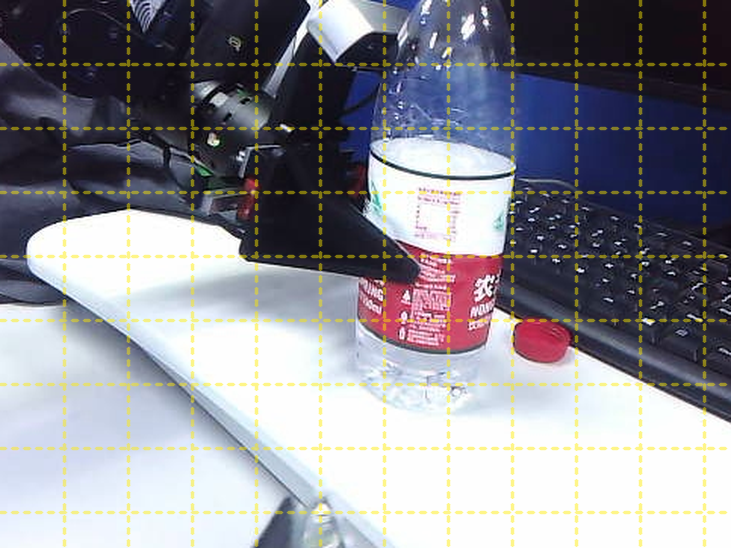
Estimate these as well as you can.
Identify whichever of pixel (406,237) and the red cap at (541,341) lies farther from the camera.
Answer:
red cap at (541,341)
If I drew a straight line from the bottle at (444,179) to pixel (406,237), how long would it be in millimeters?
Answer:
33
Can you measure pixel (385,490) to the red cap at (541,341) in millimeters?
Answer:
150
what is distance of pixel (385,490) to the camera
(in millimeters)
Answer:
303
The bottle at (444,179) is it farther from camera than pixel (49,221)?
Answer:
no
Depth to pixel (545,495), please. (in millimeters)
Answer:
305
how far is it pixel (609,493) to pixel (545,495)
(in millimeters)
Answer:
29
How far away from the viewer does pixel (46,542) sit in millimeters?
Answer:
326
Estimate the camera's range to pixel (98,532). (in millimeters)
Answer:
334
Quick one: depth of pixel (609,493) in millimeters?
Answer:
309
